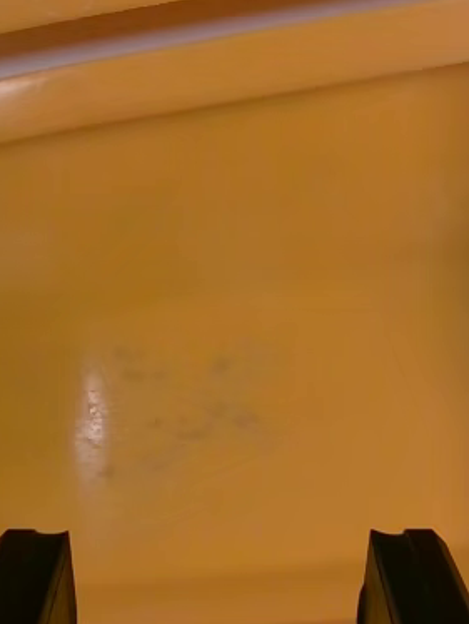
The surface at 371,242 or the surface at 89,446, which one's closer?
=> surface at 371,242
What's the as-the-crow-flies distance from the surface at 110,224 to the surface at 314,261 in centimetres? Leave out the unit.
=> 7.4
Report the depth value at the surface at 110,224. Measure in centimetres. Leave out the unit.
=> 23.3
